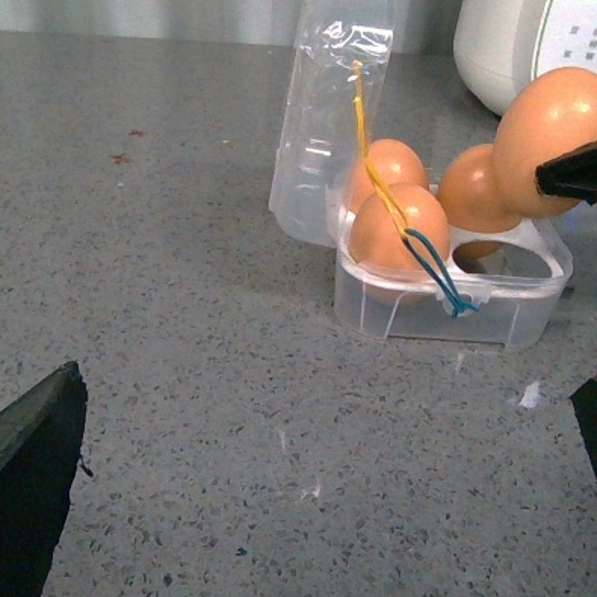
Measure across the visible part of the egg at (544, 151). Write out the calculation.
True span ≈ 5.8 cm
Opposite edges: (513, 208), (589, 70)
Span in the image = √((589 − 513)² + (208 − 70)²) = 158 px
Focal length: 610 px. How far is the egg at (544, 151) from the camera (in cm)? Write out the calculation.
Depth = focal length × true span / span in the image = 610 × 5.8 / 158 = 22.4 cm
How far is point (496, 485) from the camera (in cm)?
20.2
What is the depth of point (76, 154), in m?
0.411
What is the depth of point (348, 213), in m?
0.275
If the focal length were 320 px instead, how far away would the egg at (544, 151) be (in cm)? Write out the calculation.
Depth = focal length × true span / span in the image = 320 × 5.8 / 158 = 11.7 cm
